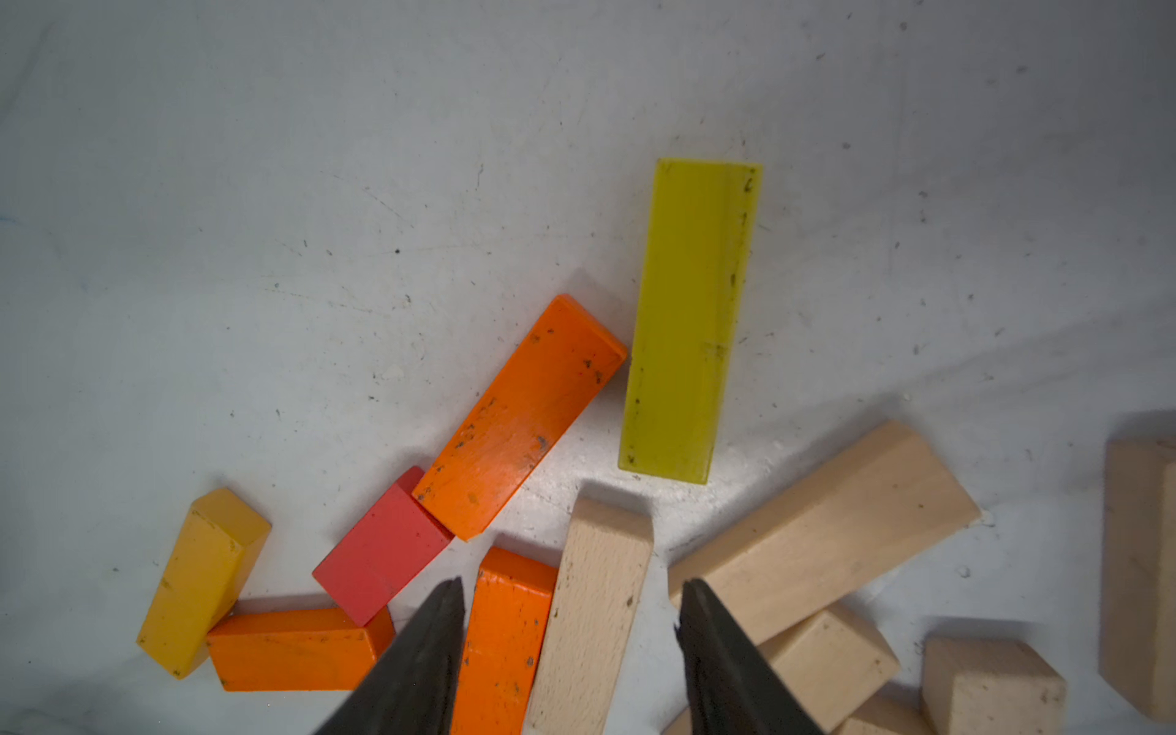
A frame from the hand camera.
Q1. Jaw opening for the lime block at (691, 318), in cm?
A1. Best guess: 2.8 cm.

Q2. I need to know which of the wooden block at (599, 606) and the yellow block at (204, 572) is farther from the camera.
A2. It's the yellow block.

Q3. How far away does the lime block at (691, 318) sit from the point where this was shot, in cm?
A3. 12.1 cm.

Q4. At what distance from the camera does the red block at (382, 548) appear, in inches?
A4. It's about 6.2 in away.

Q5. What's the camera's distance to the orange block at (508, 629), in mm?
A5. I'd estimate 153 mm.

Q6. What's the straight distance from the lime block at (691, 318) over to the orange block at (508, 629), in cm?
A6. The distance is about 12.4 cm.

